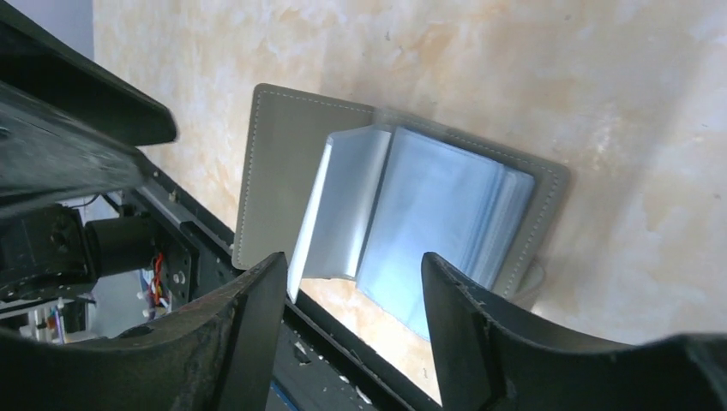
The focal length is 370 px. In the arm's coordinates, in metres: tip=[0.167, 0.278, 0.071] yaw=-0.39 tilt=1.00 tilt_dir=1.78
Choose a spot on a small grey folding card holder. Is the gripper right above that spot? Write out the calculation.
Small grey folding card holder: pixel (309, 143)
Spot straight below the gripper: (417, 242)
Offset right in the image ≈ -0.047 m
Offset up in the image ≈ 0.049 m
Image right, in the arm's axes = (cos(yaw), sin(yaw)) = (cos(-0.39), sin(-0.39)) = (0.925, -0.380)
Image up, in the arm's axes = (-sin(yaw), cos(yaw)) = (0.380, 0.925)
Move = offset right × image right + offset up × image up = -0.047 × (0.925, -0.380) + 0.049 × (0.380, 0.925) = (-0.025, 0.063) m
New position = tip + move = (0.167, 0.278) + (-0.025, 0.063) = (0.142, 0.341) m
Distance to move = √((-0.025)² + 0.063²) = 0.068 m
Lined up (within 0.02 m)? 0.068 ≥ 0.02, so no
